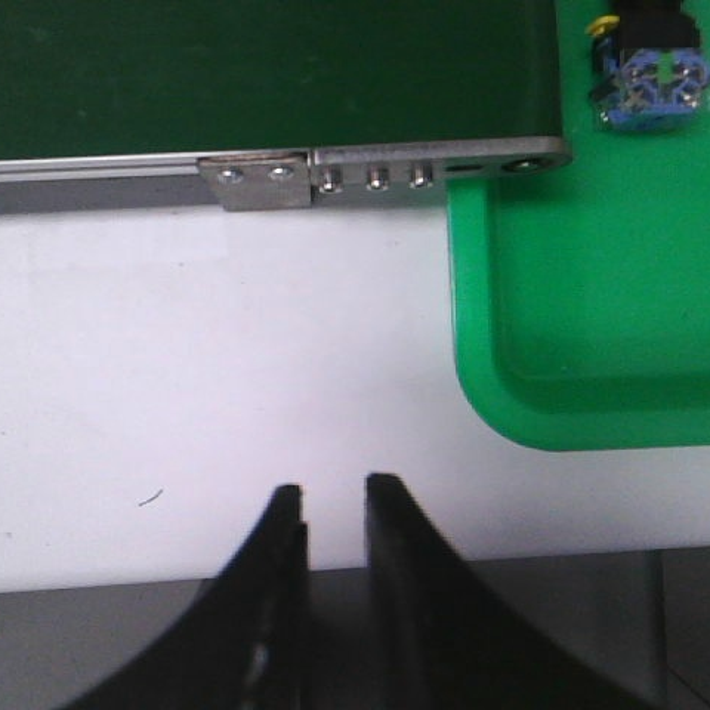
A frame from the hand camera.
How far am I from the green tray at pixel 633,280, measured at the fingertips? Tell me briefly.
Roughly 0.212 m.
